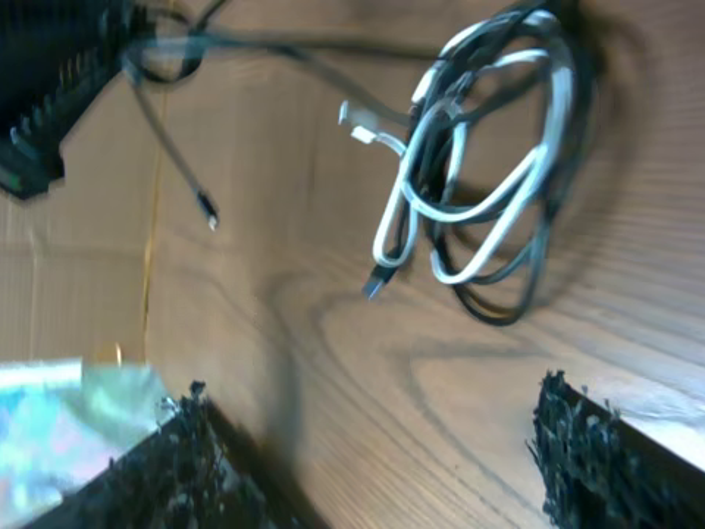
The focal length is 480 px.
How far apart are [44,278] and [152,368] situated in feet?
0.764

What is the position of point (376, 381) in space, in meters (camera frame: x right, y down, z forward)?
(0.017, 0.080, 0.327)

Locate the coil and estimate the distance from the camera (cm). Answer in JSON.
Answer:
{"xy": [482, 184], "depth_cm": 25.7}

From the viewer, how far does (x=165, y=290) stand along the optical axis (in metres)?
0.797

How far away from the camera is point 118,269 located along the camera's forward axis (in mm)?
861

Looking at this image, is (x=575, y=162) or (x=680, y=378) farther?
(x=575, y=162)

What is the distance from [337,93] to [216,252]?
0.296 metres

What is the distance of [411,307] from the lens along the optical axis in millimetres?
300

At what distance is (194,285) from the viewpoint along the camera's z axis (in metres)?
0.669

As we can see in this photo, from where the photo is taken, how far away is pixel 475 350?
0.257 m

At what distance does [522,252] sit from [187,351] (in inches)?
22.34

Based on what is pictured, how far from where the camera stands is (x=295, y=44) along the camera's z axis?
1.449ft

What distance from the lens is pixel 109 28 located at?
0.650ft

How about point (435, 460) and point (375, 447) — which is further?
point (375, 447)

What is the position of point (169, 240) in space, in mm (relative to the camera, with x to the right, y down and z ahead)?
(-302, -40, 790)

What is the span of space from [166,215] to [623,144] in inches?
29.26

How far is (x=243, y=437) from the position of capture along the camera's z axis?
1.686ft
